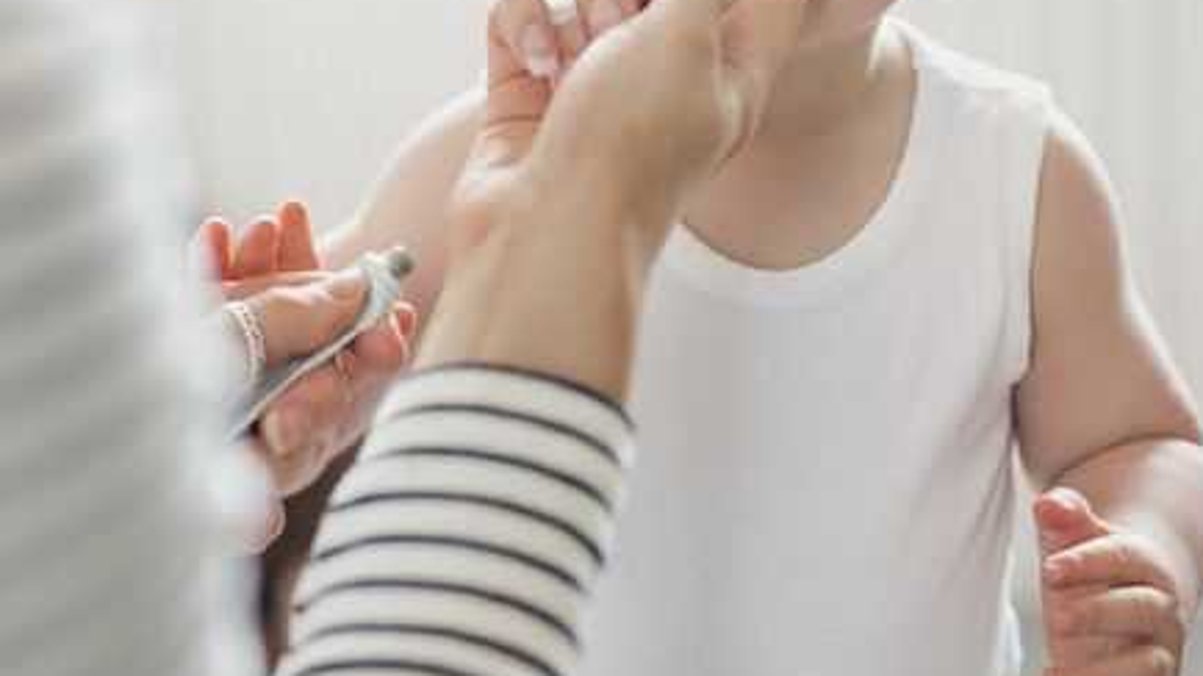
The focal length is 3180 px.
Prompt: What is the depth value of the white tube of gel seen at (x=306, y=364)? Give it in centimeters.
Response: 88.4

